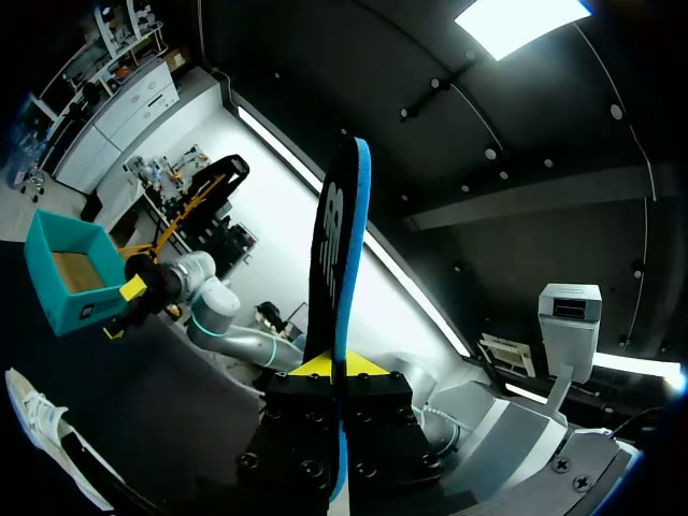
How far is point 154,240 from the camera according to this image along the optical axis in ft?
7.45

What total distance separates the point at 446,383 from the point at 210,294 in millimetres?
5312

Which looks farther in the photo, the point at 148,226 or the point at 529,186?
the point at 148,226

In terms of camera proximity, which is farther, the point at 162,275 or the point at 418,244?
the point at 418,244

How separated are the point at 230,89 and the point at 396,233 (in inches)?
139.42

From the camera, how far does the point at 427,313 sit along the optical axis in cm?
402.3

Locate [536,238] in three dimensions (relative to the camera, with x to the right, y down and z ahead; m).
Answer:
(2.183, -0.288, 1.843)

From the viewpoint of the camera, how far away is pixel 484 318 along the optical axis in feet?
12.66

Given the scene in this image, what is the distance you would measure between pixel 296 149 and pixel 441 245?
104.46 inches

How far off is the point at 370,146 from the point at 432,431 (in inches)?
126.15

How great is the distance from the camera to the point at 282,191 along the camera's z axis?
10.302ft

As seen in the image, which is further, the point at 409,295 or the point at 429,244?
the point at 409,295

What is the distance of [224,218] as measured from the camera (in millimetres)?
2552

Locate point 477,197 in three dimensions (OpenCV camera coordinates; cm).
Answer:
(130.5, -64.1, 184.4)

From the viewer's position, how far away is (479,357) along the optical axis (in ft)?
12.63

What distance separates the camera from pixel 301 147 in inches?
113.86

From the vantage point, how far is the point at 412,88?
1.69 m
